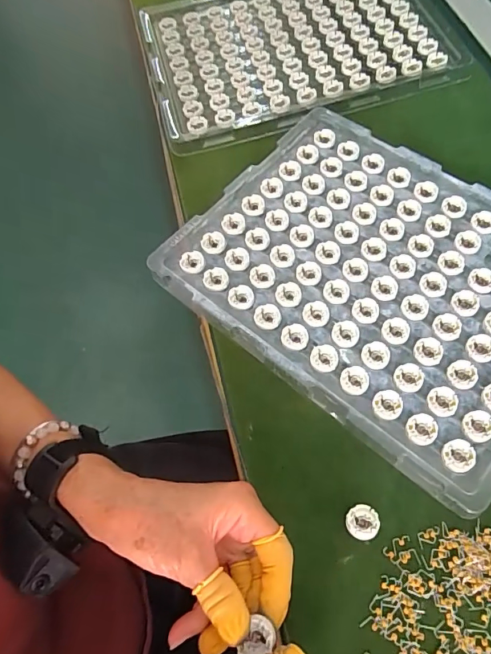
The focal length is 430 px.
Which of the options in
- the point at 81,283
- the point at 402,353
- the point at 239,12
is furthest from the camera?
the point at 81,283

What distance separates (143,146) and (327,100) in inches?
53.31

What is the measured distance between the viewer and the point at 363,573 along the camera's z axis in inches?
10.80

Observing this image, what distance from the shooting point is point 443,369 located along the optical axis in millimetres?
315

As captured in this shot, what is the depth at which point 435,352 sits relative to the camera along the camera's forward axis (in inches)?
12.62

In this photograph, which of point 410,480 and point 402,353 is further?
point 402,353

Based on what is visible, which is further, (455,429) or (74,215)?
(74,215)

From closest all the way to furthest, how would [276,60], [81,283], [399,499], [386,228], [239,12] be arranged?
1. [399,499]
2. [386,228]
3. [276,60]
4. [239,12]
5. [81,283]

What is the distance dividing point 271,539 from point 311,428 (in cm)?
9.3

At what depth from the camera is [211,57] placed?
1.783 ft

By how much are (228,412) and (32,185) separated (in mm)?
1614

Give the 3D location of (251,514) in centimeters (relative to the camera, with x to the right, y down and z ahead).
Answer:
(0.7, 11.4, 25.4)

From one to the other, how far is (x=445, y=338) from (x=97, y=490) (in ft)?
0.891

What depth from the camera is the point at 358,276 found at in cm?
36.9

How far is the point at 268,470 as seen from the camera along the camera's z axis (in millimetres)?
320

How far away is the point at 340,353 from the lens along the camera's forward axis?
339 mm

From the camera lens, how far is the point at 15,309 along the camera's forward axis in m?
1.589

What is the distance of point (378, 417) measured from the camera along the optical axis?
1.013ft

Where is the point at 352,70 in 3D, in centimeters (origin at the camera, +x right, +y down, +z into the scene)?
(12.8, -29.1, 48.9)

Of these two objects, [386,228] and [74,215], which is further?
[74,215]

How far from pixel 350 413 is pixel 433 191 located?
23.4 centimetres

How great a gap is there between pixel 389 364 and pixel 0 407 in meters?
0.300

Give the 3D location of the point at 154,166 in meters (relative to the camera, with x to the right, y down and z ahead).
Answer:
(-0.297, -0.561, 1.619)
